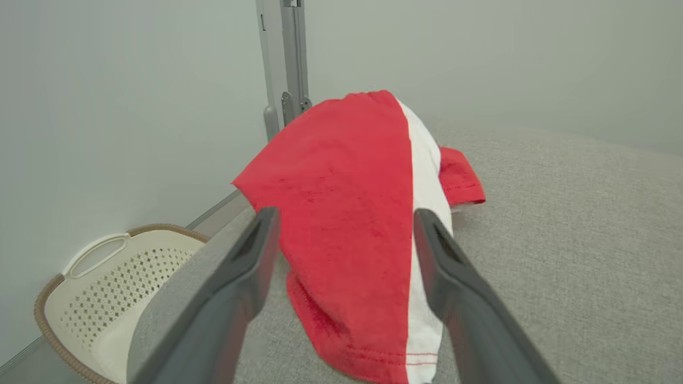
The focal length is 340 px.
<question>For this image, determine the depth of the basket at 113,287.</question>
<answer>It's 22.9 in away.</answer>
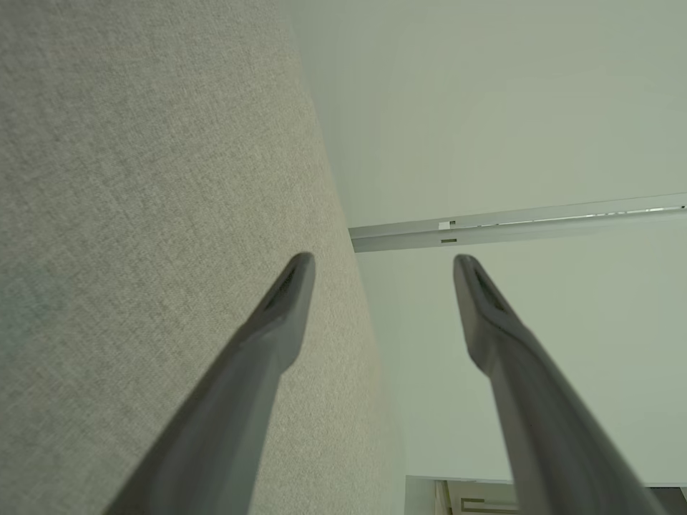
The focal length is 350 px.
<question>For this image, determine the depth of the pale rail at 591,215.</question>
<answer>It's 26.4 in away.</answer>
